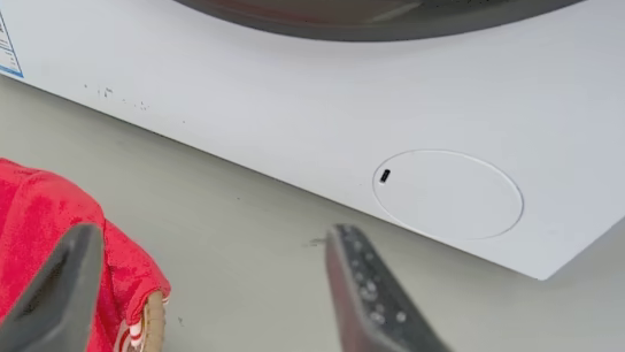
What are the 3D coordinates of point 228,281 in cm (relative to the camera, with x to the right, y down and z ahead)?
(-7.8, 9.6, 51.2)

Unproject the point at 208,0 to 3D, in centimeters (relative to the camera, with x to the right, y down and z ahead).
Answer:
(-6.6, -11.0, 35.4)

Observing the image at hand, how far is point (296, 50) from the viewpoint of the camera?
42.3 cm

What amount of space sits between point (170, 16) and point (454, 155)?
9.53 inches

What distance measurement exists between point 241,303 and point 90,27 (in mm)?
278

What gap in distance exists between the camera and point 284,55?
0.430 meters

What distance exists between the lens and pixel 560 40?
36.0cm

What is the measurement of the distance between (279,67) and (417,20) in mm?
149

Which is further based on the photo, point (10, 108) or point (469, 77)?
point (10, 108)

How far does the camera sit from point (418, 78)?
411 millimetres

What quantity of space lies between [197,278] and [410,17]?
30.3 cm

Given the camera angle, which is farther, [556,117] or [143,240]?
[143,240]

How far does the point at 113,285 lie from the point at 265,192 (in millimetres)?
264

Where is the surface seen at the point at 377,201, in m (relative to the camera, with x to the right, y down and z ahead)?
(0.055, 0.023, 0.525)

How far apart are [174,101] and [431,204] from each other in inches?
9.59

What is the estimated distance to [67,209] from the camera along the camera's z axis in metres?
0.339

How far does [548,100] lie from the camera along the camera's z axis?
1.290 ft

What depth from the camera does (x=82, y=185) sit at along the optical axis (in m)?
0.539

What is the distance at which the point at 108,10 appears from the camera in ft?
1.479

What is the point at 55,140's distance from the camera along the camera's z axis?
0.570 meters

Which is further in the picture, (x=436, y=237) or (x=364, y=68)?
(x=436, y=237)
